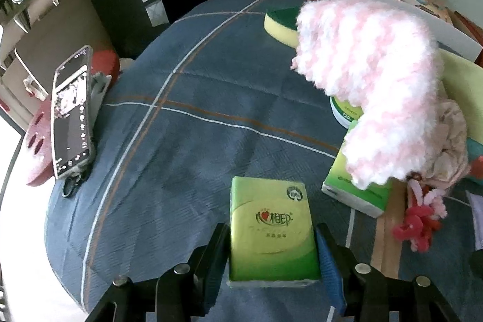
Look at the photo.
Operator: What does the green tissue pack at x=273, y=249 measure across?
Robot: 4.2 cm
